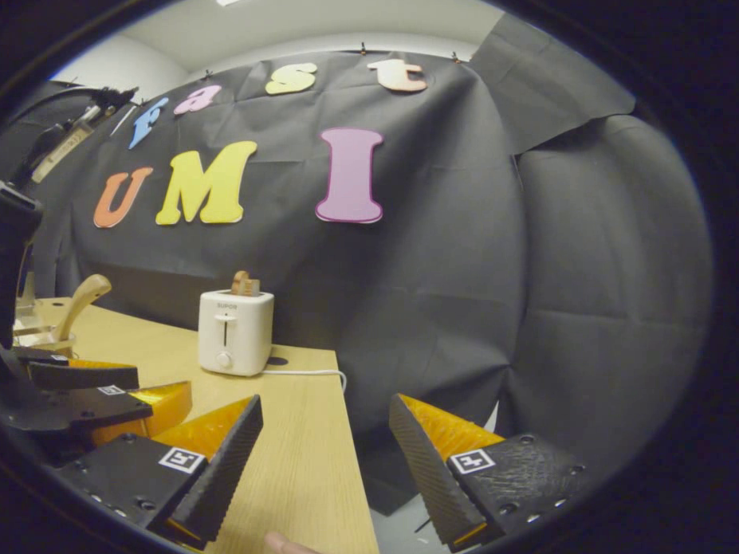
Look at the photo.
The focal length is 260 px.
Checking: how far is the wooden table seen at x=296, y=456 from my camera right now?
21.3 cm
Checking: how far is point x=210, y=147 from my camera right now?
66.0 cm
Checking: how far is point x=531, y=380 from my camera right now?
48.1 cm
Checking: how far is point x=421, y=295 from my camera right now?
62.0 cm
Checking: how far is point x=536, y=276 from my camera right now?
54.2 cm
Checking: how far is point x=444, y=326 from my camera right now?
60.7 cm
